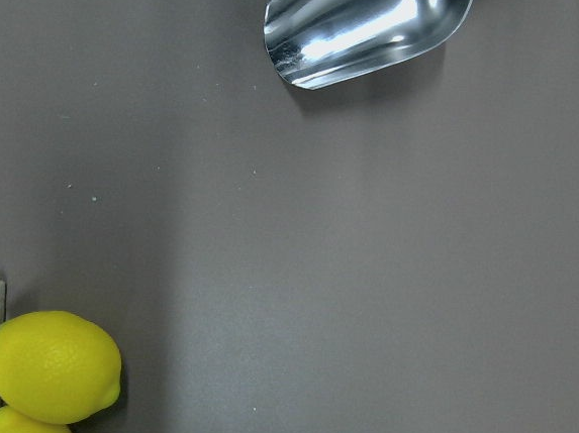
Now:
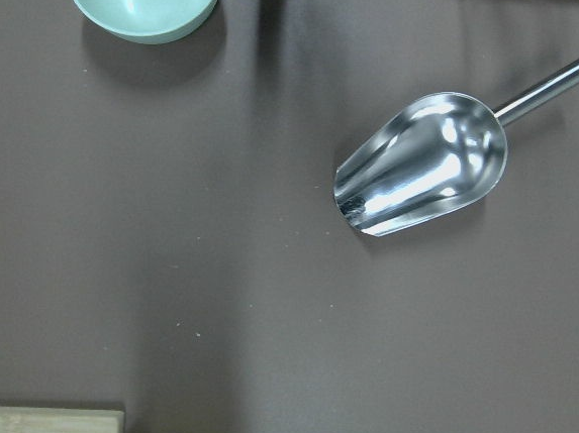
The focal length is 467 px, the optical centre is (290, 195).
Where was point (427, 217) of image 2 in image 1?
[372, 68]
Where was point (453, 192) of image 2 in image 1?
[406, 39]
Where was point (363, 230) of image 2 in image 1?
[294, 82]
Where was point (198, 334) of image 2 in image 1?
[94, 198]
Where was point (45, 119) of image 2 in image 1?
out of view
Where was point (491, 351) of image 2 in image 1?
[431, 230]
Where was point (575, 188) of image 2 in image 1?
[548, 51]
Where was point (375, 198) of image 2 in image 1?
[312, 44]
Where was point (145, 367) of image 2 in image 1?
[29, 233]
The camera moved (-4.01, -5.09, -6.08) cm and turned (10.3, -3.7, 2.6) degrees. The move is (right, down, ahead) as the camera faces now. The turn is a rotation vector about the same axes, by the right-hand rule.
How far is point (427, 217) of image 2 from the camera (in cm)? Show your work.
In image 1: (372, 68)
Lens distortion: small
With the camera's turn undone = (372, 68) rotated by (-10.3, 3.7, -2.6) degrees = (396, 150)
Shift in y = 150 - 217 = -67 px
Pixels from centre = 150 - 195 = -45 px
Depth = (focal length · move down - pixels from centre · move ahead) / shift = (467 · (-5.09) - (-45) · (-6.08)) / (-67) = (-2377.03 - 273.6) / (-67) = -2650.63 / (-67) = 39.6 cm
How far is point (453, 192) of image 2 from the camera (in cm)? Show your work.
In image 1: (406, 39)
Lens distortion: small
With the camera's turn undone = (406, 39) rotated by (-10.3, 3.7, -2.6) degrees = (428, 121)
Shift in y = 121 - 192 = -71 px
Pixels from centre = 121 - 195 = -74 px
Depth = (focal length · move down - pixels from centre · move ahead) / shift = (467 · (-5.09) - (-74) · (-6.08)) / (-71) = (-2377.03 - 449.92) / (-71) = -2826.95 / (-71) = 39.8 cm
